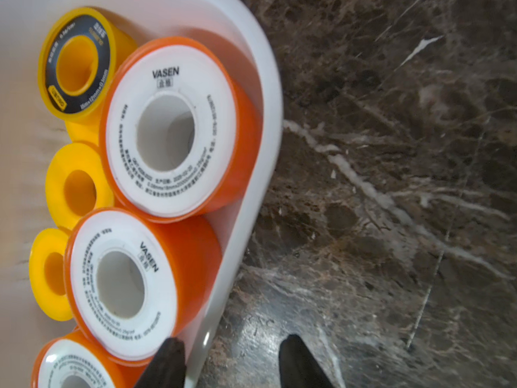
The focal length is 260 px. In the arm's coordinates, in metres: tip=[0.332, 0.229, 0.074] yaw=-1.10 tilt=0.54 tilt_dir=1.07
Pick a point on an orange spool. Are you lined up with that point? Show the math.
Orange spool: pixel (123, 285)
Where the gripper would land: (267, 290)
Error right in the image ≈ -0.066 m
Error up in the image ≈ 0.010 m
Image right, in the arm's axes = (cos(yaw), sin(yaw)) = (cos(-1.10), sin(-1.10)) = (0.454, -0.891)
Image up, in the arm's axes = (-sin(yaw), cos(yaw)) = (0.891, 0.454)
Move = error right × image right + error up × image up = -0.066 × (0.454, -0.891) + 0.010 × (0.891, 0.454) = (-0.021, 0.063) m
Goal = tip + move = (0.332, 0.229) + (-0.021, 0.063) = (0.311, 0.292) m
Distance to move = √((-0.021)² + 0.063²) = 0.066 m
Lined up (within 0.02 m)? 0.066 ≥ 0.02, so no
